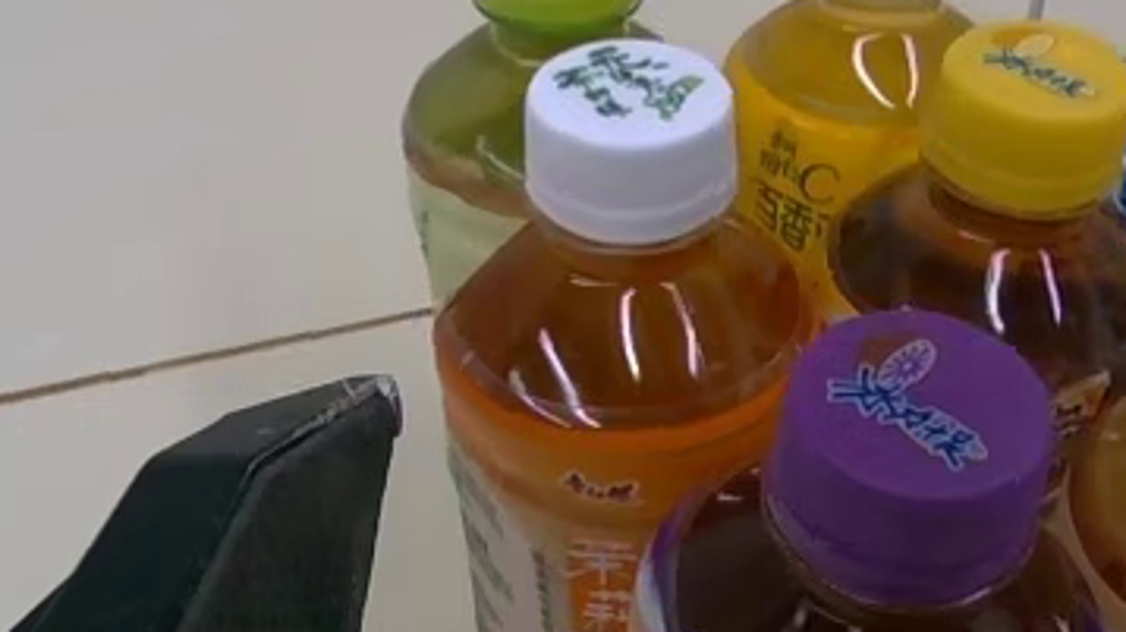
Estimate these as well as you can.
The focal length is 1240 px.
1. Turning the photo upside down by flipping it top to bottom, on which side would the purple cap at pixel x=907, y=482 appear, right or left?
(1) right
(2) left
1
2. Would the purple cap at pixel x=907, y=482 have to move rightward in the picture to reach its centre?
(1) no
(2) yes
1
